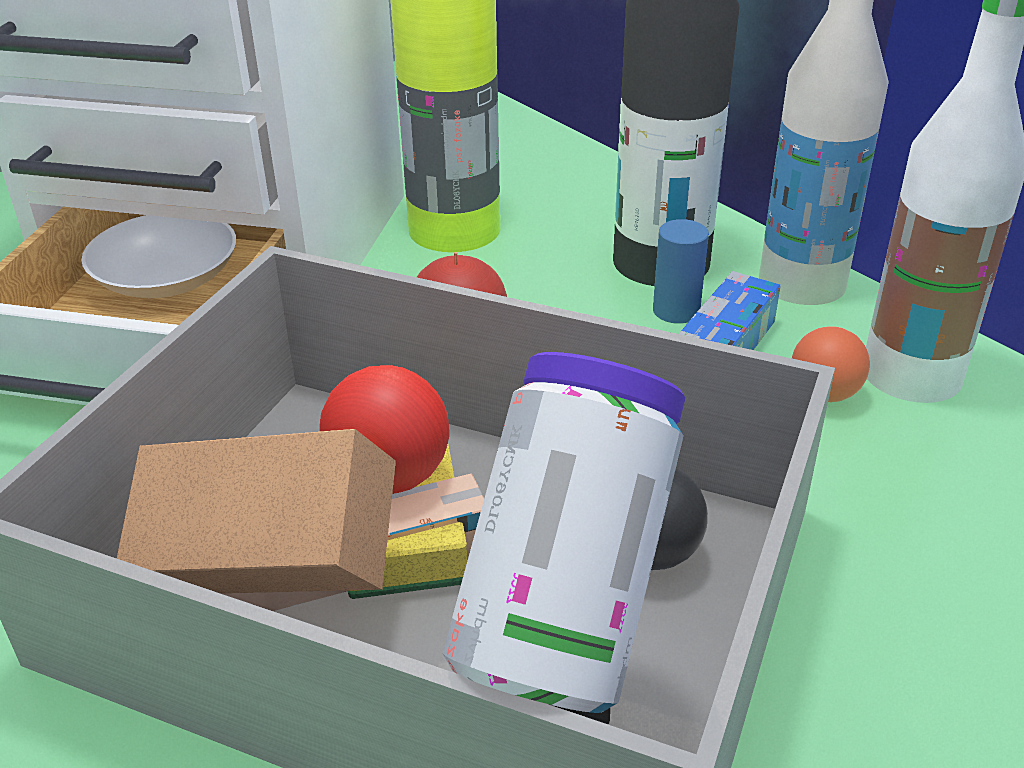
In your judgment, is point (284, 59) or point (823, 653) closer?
point (823, 653)

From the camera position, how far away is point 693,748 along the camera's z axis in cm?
58.7

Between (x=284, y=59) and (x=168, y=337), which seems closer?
(x=168, y=337)

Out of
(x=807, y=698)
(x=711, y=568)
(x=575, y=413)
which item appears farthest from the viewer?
(x=711, y=568)

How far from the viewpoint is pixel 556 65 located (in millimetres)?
1883

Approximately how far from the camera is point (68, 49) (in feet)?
2.451

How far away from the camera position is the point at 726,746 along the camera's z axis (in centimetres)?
49.6

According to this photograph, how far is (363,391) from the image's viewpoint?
0.653 metres

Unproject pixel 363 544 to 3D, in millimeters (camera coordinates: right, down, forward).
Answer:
(-80, 86, 587)

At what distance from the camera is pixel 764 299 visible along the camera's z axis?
87.4 centimetres

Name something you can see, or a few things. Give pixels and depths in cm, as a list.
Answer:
- cylinder [680,270]: 88.3 cm
- box [262,512]: 58.7 cm

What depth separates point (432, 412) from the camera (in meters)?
0.662

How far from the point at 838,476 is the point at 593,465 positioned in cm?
34.4

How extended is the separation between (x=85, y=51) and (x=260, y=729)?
1.544 feet

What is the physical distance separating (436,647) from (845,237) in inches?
19.44

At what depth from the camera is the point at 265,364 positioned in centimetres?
80.1

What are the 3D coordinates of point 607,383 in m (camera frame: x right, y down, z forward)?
(0.043, 0.000, 0.487)

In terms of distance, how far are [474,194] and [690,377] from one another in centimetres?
36.1
